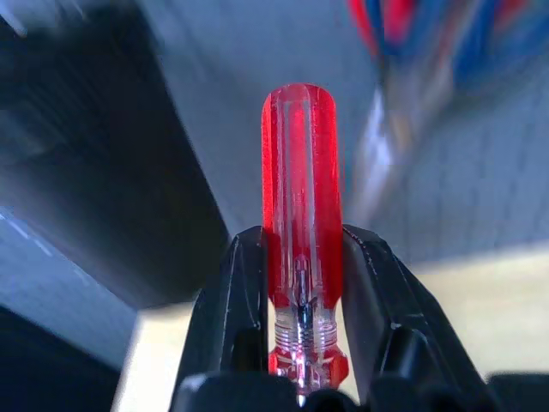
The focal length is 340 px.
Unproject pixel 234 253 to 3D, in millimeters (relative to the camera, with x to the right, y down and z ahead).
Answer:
(-10, 11, 83)

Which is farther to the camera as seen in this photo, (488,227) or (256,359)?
(488,227)

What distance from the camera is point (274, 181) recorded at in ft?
0.324

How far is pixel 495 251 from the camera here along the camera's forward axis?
0.929 ft

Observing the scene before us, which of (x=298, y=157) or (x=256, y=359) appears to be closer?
(x=256, y=359)

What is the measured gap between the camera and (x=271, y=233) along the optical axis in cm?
9.7

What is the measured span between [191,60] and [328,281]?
18.3 centimetres

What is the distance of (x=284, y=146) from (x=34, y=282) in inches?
19.03

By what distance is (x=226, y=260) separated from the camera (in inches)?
3.19

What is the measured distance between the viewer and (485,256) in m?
0.284

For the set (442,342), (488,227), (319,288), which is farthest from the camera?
(488,227)

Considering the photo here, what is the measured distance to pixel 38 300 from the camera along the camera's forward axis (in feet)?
1.571

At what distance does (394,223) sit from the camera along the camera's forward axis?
292mm

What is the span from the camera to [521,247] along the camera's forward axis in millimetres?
278

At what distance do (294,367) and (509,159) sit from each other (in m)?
0.245

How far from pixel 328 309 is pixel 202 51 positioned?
0.186 meters

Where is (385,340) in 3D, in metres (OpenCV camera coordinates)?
(0.021, 0.025, 0.063)

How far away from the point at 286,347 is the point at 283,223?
34 mm

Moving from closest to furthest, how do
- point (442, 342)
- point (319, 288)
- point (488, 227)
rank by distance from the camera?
point (442, 342), point (319, 288), point (488, 227)

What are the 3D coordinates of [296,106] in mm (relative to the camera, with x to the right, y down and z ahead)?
(6, -30, 99)

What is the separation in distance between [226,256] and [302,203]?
0.026 meters

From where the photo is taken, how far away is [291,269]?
92 mm
